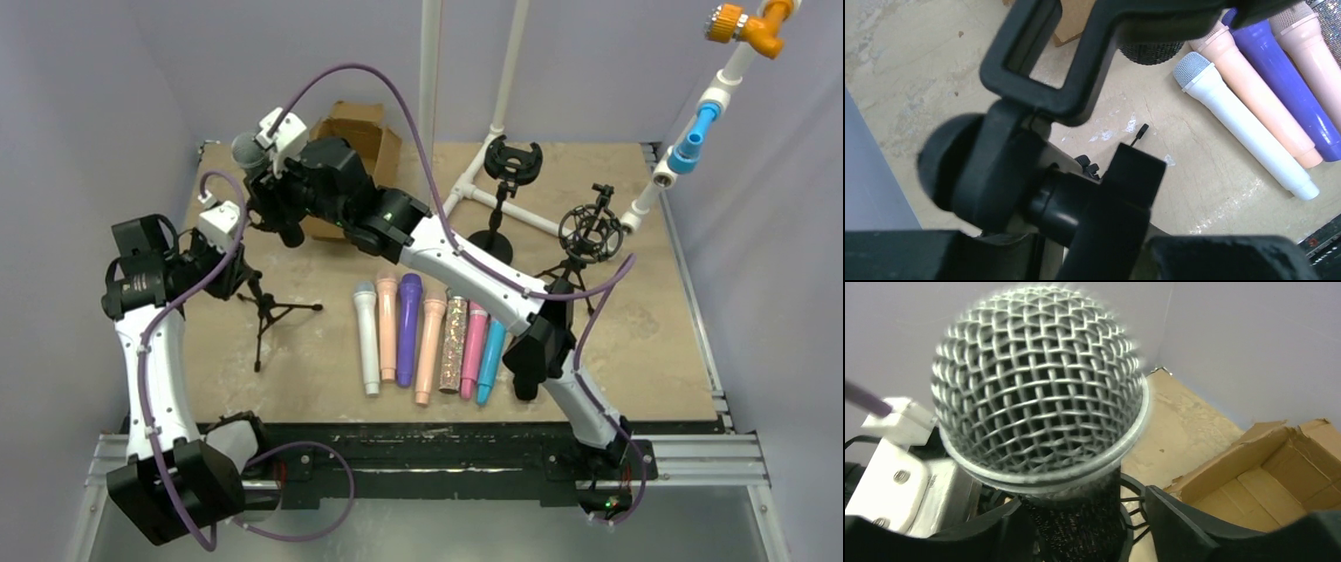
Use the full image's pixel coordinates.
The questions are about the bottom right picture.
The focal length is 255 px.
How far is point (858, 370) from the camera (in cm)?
33.7
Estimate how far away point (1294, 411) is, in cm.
47.2
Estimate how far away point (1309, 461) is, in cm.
41.2
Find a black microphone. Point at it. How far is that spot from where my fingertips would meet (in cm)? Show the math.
Where the fingertips would meet: at (1093, 487), depth ≈ 14.6 cm
Black microphone: at (1038, 387), depth ≈ 8.0 cm
Ahead = object depth − fingertip depth = 8.0 − 14.6 = -6.6 cm
Right of the fingertips ≈ -1.6 cm
Down from the fingertips ≈ -4.8 cm
Total distance = √(ahead² + right² + down²) = √((-6.6)² + (-1.6)² + (-4.8)²) = 8.3 cm
